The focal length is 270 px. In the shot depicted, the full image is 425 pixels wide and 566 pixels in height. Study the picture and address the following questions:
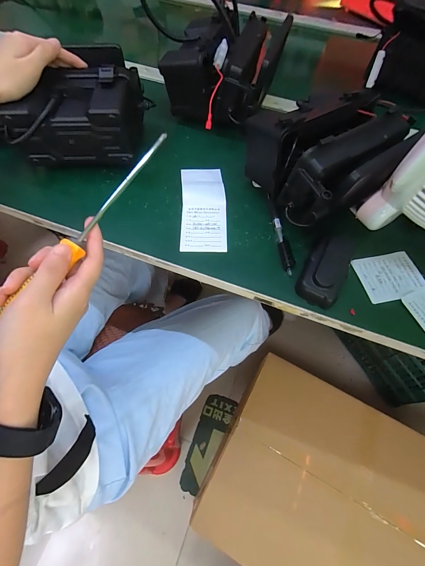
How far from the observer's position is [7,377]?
198 mm

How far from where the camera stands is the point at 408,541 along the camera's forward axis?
58.5 centimetres

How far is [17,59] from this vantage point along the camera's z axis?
0.334m

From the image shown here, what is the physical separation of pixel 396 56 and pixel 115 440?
0.828 m

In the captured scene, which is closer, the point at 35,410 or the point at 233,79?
the point at 35,410

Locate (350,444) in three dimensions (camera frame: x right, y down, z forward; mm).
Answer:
(342, 401, 678)

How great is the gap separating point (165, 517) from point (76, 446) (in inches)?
26.28

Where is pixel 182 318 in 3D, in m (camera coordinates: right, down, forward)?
(-0.059, 0.070, 0.536)

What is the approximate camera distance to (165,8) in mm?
867

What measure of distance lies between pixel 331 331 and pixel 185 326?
0.747m

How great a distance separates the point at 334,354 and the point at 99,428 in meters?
0.891

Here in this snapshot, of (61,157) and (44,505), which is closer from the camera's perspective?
(44,505)

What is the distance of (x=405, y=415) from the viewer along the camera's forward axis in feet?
3.017

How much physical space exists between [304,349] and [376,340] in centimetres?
75.0

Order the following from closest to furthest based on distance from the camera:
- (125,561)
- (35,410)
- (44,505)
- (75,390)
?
(35,410) < (44,505) < (75,390) < (125,561)

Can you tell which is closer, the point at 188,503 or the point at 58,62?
the point at 58,62

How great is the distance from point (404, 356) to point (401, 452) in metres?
0.280

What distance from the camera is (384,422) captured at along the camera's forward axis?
688mm

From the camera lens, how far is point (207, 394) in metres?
0.957

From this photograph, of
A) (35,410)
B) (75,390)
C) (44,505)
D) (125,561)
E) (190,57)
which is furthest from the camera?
(125,561)

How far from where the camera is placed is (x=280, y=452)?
667 mm

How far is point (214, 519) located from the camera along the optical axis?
59.2 cm

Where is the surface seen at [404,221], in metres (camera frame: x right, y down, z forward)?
(0.282, -0.090, 0.400)
